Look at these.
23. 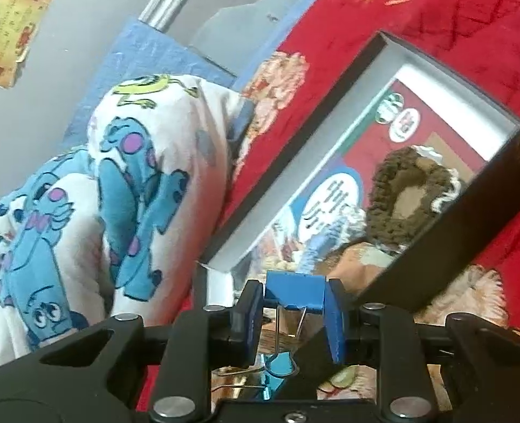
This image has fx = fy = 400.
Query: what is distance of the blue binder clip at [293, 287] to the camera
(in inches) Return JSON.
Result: {"value_in": 5.2}
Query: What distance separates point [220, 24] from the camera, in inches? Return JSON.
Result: {"value_in": 46.8}
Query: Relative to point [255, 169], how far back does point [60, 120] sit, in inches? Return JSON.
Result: {"value_in": 26.8}
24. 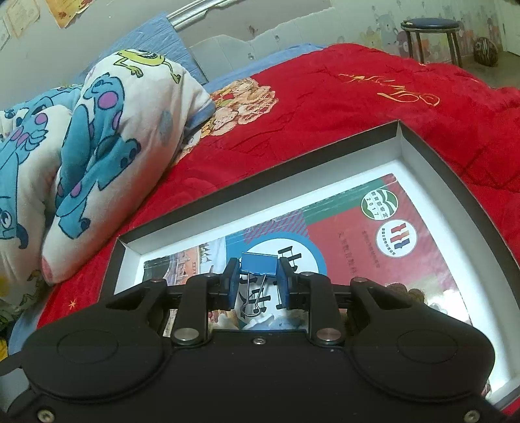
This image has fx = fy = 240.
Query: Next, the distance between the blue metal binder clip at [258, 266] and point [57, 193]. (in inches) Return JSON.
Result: {"value_in": 15.9}
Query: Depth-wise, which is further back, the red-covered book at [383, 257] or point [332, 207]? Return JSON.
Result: {"value": "point [332, 207]"}
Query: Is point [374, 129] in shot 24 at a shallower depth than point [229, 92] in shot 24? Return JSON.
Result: {"value": true}
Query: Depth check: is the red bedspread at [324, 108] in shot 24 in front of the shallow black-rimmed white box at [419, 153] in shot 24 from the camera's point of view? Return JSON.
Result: {"value": false}
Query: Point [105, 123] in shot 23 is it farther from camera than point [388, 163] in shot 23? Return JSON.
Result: {"value": true}
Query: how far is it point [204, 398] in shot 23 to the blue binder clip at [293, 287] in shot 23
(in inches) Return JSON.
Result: {"value_in": 2.9}
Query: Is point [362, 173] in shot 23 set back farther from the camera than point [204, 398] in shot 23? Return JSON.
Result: {"value": true}
